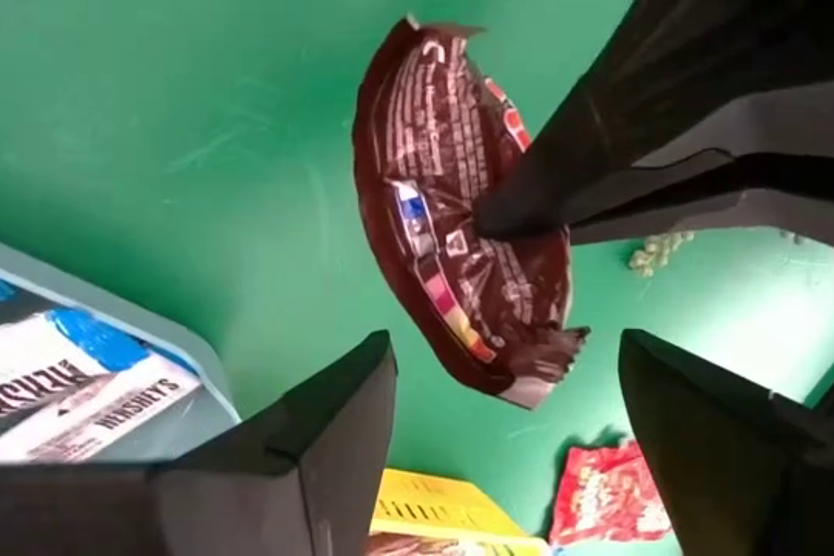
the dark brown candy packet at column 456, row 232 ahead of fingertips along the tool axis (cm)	1.4
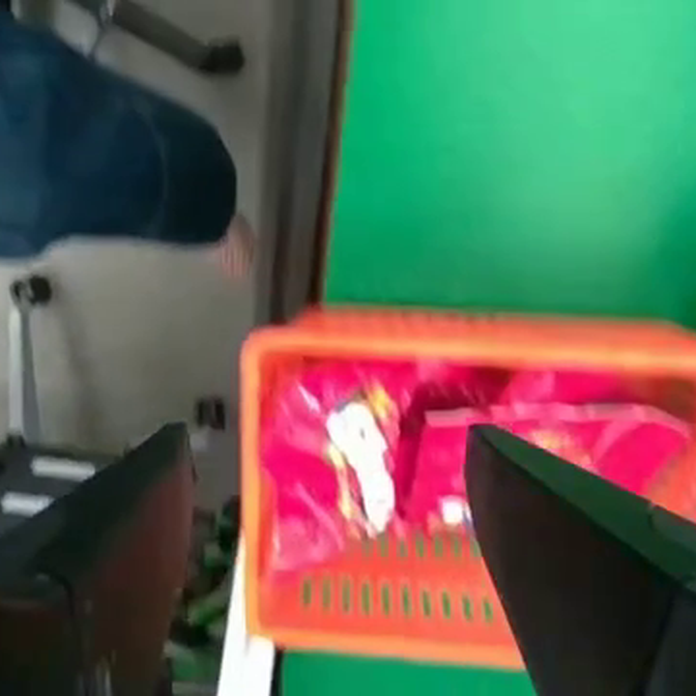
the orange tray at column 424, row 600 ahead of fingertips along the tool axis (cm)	7.5
